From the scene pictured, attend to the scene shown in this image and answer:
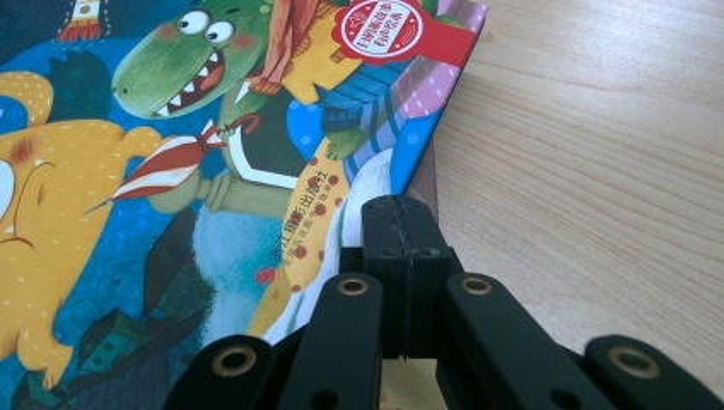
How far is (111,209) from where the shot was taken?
162mm

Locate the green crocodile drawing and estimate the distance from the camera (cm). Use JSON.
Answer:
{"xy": [183, 65], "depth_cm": 18.9}

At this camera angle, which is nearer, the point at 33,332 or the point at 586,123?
the point at 33,332

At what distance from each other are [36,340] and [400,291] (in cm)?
13.1

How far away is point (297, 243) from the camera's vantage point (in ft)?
0.447

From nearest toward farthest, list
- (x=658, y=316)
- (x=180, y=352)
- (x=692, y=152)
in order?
(x=180, y=352) → (x=658, y=316) → (x=692, y=152)

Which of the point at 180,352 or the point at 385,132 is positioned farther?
the point at 385,132

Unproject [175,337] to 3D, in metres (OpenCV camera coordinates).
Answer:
(-0.062, 0.044, 0.122)

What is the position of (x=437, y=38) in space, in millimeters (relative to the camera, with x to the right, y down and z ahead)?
(36, -79, 176)

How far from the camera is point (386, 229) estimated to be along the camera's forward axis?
3.41 inches

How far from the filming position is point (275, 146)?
0.543ft

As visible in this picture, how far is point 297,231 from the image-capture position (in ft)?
0.458

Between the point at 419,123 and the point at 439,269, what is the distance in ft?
0.312

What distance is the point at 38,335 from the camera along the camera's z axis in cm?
12.7

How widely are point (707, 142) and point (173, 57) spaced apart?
280 mm

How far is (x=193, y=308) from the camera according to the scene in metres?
0.128

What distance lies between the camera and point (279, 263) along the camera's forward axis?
0.132 m

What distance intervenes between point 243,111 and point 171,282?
83 mm
